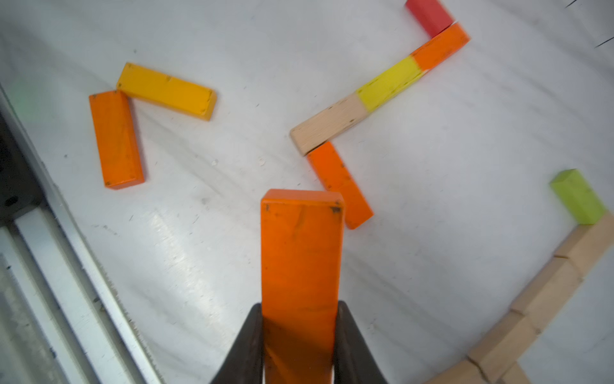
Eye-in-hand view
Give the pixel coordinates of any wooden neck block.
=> 326,128
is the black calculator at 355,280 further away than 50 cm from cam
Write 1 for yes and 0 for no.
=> I can't spot any black calculator.
